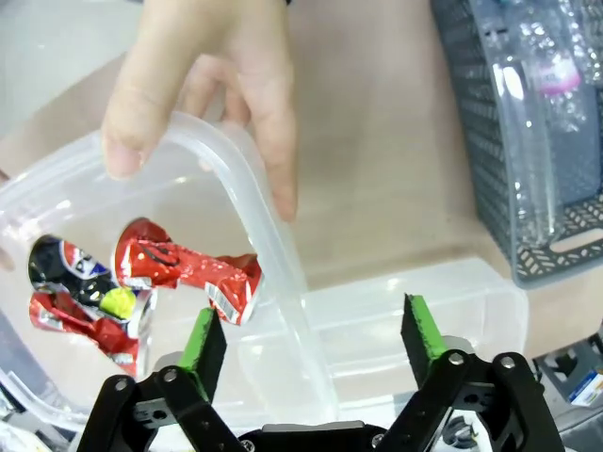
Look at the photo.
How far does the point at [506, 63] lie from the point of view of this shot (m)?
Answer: about 0.289 metres
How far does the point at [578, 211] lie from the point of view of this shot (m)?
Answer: about 0.323 metres
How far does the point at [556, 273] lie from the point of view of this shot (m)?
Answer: about 0.262 metres
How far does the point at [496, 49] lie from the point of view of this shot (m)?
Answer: about 0.285 metres
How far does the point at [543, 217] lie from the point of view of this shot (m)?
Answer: about 0.334 metres
